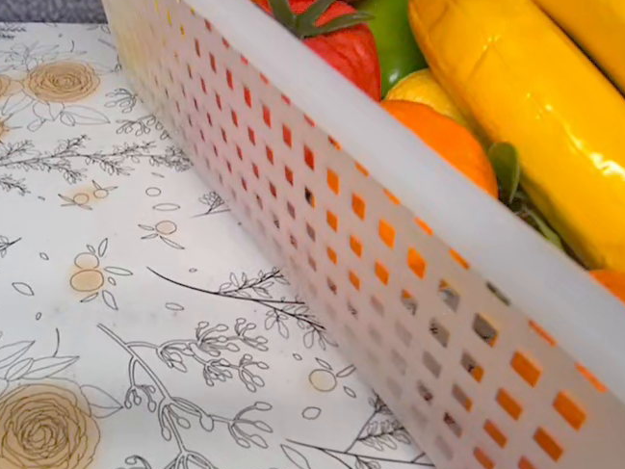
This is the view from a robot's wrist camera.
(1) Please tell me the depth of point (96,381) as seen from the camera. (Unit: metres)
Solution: 0.204 m or so.
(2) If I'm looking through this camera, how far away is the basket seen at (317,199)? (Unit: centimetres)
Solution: It's 18.8 cm away.
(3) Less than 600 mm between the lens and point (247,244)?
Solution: Yes.
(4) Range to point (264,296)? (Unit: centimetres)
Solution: I'd say 24.8 cm.
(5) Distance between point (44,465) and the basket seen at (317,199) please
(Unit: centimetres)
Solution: The distance is about 10.9 cm.
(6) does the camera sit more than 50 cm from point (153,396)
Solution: No.
